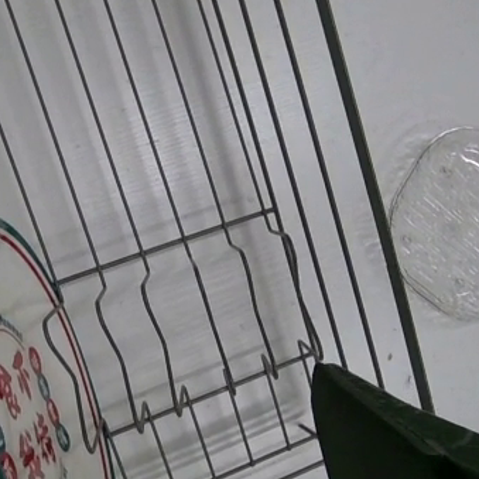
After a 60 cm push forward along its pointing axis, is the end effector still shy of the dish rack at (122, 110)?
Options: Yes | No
No

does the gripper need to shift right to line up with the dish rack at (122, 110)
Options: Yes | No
No

